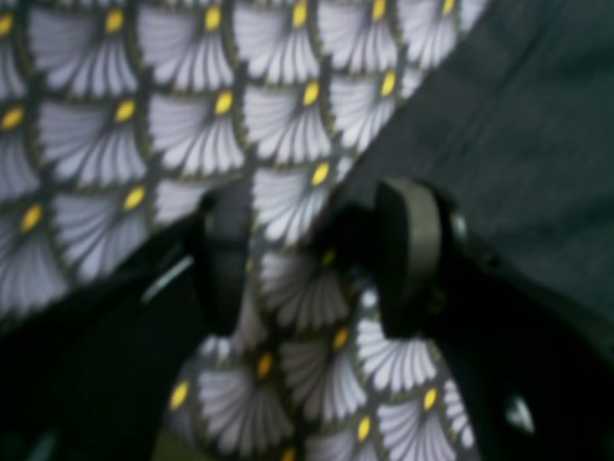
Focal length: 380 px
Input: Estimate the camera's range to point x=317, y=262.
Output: around 121 millimeters
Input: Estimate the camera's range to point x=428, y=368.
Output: around 125 millimeters
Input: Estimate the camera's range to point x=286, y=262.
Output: around 119 millimeters
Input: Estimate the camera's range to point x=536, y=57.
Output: around 145 millimeters
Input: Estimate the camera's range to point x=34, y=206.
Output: around 106 millimeters
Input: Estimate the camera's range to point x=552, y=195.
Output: around 132 millimeters
